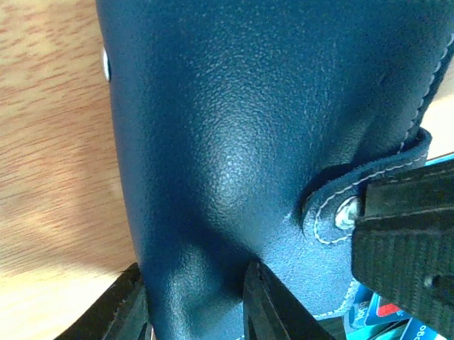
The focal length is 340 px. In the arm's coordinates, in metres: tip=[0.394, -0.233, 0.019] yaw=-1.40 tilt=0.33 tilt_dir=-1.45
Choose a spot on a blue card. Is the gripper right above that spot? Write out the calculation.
Blue card: pixel (381, 310)
Spot straight below the gripper: (198, 281)
Offset right in the picture ≈ 0.087 m
Offset up in the picture ≈ -0.050 m
Picture right, in the arm's axes = (cos(yaw), sin(yaw)) = (cos(-1.40), sin(-1.40)) = (0.170, -0.985)
Picture up, in the arm's axes = (-sin(yaw), cos(yaw)) = (0.985, 0.170)
Move = offset right × picture right + offset up × picture up = 0.087 × (0.170, -0.985) + (-0.050) × (0.985, 0.170) = (-0.034, -0.094) m
Target = tip + move = (0.394, -0.233) + (-0.034, -0.094) = (0.360, -0.327) m
Length of the move = √((-0.034)² + (-0.094)²) = 0.100 m
Lined up (within 0.02 m)? 0.100 ≥ 0.02, so no
